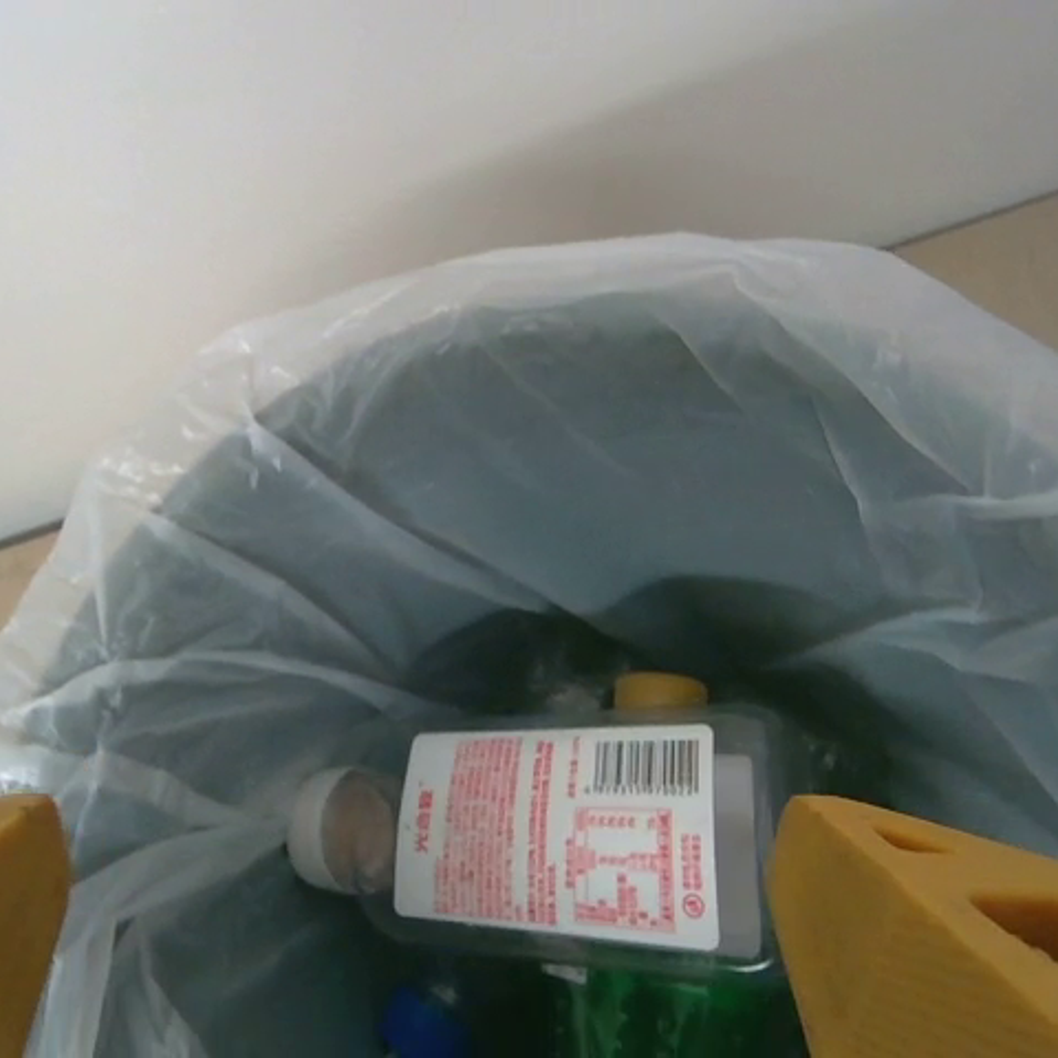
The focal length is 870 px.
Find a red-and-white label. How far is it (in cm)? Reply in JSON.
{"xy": [574, 832], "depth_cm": 22.4}
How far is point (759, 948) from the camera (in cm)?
19.6
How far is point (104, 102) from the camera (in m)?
0.37
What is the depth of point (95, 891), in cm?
19.9
